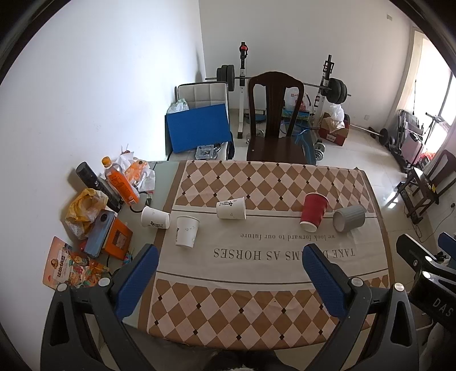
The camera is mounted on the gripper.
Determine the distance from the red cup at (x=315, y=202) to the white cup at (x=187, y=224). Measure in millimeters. Just about 406 mm.
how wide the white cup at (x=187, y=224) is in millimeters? Probably around 59 mm.
